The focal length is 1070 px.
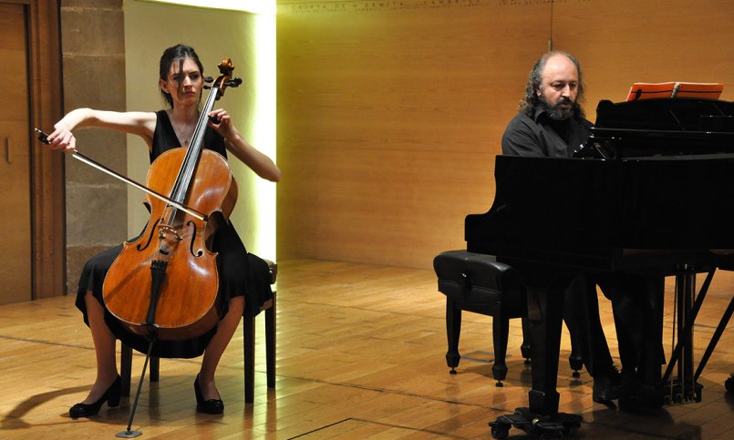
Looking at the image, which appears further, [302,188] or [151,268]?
[302,188]

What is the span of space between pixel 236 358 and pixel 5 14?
2632 millimetres

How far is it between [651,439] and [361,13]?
496cm

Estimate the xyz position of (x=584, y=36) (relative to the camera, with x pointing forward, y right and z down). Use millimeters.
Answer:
(6840, 1385, -1169)

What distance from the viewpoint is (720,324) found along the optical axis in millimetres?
3714

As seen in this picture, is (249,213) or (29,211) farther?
(249,213)

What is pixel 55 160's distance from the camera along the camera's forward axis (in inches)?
245

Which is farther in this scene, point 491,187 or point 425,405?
point 491,187

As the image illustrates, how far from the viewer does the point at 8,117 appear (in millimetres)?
6059

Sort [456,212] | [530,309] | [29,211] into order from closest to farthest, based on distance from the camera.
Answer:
1. [530,309]
2. [29,211]
3. [456,212]

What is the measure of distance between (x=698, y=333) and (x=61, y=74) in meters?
3.80

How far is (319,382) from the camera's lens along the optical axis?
14.0ft

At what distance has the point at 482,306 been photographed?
4290mm

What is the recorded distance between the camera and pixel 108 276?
11.6ft

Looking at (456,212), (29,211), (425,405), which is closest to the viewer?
(425,405)

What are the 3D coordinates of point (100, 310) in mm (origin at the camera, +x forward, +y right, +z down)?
(3679, -913, 310)

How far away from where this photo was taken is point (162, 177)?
11.7 feet

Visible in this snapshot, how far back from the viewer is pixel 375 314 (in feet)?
19.2

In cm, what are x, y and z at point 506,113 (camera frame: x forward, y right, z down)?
(721, 94, -72)

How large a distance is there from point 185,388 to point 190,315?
80 cm

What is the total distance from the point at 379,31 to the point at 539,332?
15.6ft

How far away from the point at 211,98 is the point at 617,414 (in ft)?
5.91

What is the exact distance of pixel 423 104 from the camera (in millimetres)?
7596
